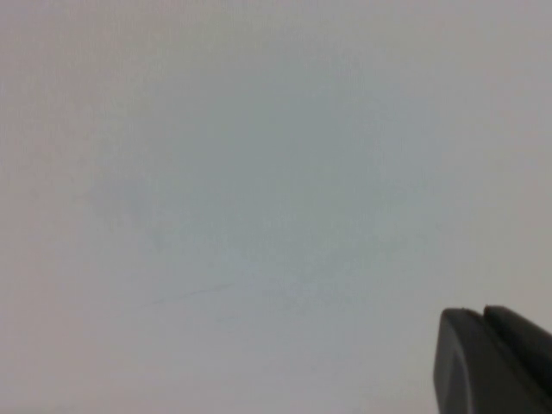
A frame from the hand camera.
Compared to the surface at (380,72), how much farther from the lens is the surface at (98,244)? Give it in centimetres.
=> Around 8.7 cm deeper.
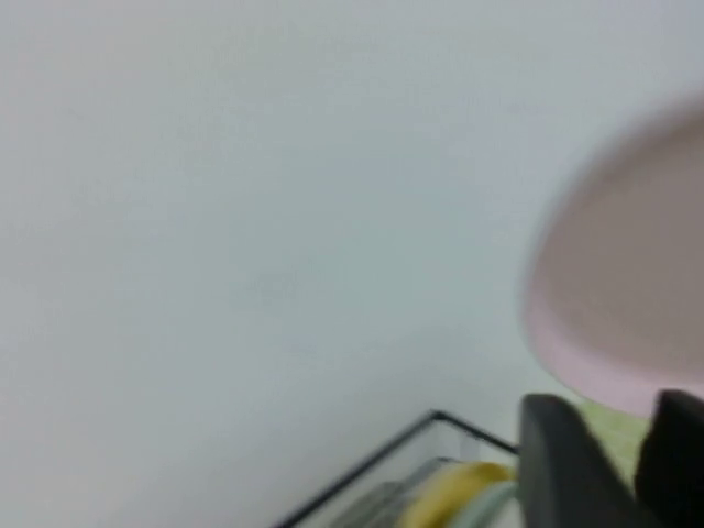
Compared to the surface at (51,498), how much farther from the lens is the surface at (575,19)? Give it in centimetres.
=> Around 14.7 cm deeper.
